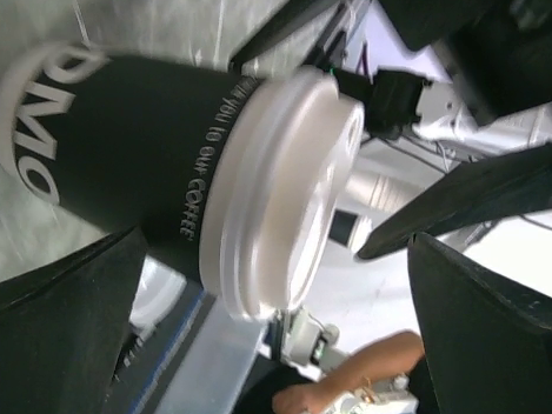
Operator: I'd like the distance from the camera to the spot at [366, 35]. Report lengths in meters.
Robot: 0.87 m
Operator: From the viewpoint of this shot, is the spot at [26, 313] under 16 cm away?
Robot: Yes
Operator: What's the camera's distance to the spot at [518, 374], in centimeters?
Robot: 8 cm
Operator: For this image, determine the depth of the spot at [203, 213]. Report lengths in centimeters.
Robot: 13 cm
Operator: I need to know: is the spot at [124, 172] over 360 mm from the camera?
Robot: No
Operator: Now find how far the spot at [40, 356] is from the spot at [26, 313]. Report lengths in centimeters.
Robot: 1 cm
